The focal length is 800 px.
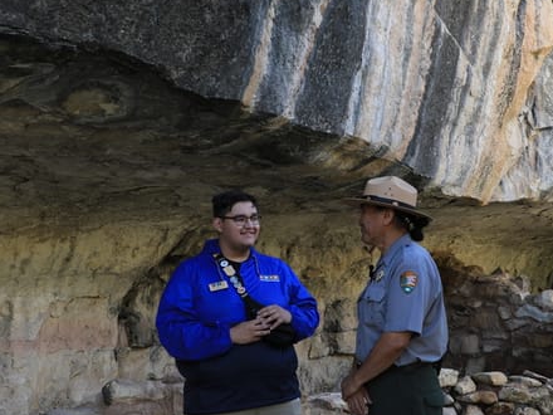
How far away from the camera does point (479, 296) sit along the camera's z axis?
7031 millimetres

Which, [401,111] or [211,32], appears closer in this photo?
[211,32]

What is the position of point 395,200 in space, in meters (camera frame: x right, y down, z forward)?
(0.41, -0.02, 2.76)

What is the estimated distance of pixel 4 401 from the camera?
3.81 metres

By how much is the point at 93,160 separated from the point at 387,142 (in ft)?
4.23

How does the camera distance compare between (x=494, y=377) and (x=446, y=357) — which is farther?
(x=446, y=357)

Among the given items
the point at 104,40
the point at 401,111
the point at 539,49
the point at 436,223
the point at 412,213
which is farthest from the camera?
the point at 436,223

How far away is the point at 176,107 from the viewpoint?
2.71 m

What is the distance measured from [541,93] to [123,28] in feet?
11.9

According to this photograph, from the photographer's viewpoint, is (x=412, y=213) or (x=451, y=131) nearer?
(x=412, y=213)

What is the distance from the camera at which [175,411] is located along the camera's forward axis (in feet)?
12.3

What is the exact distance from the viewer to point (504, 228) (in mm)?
6979

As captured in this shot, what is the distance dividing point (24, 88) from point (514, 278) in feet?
18.9

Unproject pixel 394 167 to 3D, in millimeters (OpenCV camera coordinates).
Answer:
(574, -193, 3882)

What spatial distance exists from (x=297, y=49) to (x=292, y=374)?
1.17 m

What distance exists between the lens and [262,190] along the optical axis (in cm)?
399

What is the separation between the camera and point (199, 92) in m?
2.60

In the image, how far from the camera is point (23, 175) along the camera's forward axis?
3.29m

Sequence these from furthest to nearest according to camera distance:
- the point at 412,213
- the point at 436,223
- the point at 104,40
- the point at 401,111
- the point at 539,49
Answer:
the point at 436,223 → the point at 539,49 → the point at 401,111 → the point at 412,213 → the point at 104,40

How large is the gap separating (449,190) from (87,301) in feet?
6.69

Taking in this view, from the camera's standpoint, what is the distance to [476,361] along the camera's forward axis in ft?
22.7

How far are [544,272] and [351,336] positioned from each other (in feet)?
13.3

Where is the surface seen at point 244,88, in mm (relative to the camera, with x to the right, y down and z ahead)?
(-102, -394, 2714)
